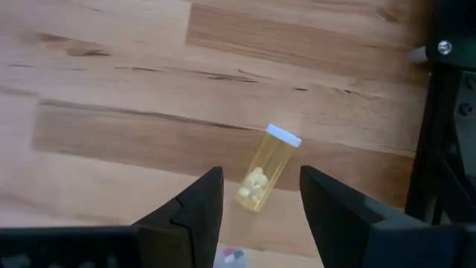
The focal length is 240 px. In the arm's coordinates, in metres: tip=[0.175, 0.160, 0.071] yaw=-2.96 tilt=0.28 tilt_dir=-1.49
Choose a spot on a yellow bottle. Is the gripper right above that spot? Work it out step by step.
Yellow bottle: pixel (280, 142)
Spot straight below the gripper: (252, 148)
Gap right in the image ≈ 0.022 m
Gap up in the image ≈ 0.005 m
Image right, in the arm's axes = (cos(yaw), sin(yaw)) = (cos(-2.96), sin(-2.96)) = (-0.984, -0.181)
Image up, in the arm's axes = (-sin(yaw), cos(yaw)) = (0.181, -0.984)
Move = gap right * image right + gap up * image up = 0.022 * (-0.984, -0.181) + 0.005 * (0.181, -0.984) = (-0.021, -0.009) m
New position = tip + move = (0.175, 0.160) + (-0.021, -0.009) = (0.154, 0.151) m
Distance to move = sqrt((-0.021)^2 + (-0.009)^2) = 0.023 m
Lined up (within 0.02 m)? 0.023 >= 0.02, so no
